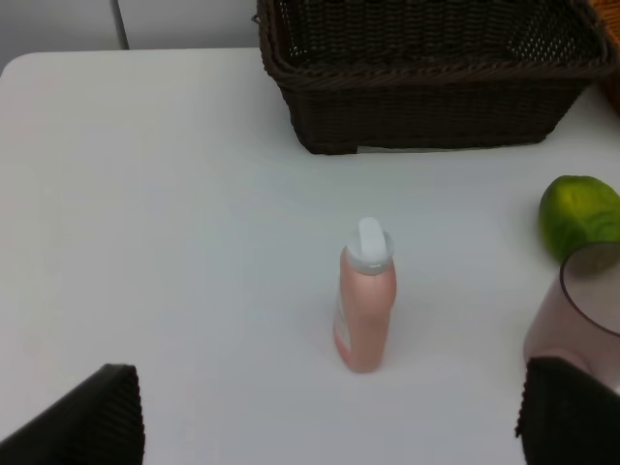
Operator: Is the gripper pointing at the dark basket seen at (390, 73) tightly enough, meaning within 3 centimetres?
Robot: no
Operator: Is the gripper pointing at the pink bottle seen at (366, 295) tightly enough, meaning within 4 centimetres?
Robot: no
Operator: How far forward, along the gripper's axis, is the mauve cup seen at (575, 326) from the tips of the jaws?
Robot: 18.4 centimetres
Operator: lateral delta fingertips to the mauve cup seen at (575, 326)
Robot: 14.5 centimetres to the right
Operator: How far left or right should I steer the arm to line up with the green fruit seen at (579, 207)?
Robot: 19.3 centimetres to the right
